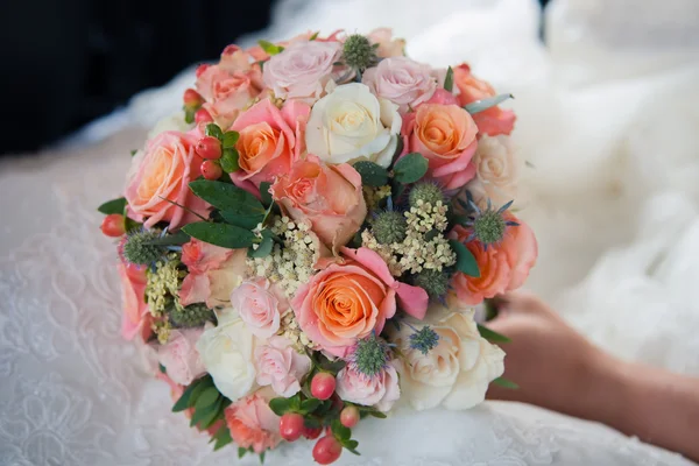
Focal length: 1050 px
1. For the cream rose at 447,364, is its width over 1 inch? (yes/no)
yes
2. For the bridal bouquet, is its width over 20 inches? (yes/no)
no
3. How long do you think the pink rose at 353,301 is? A rough figure will do. Write numbers in words.
three inches
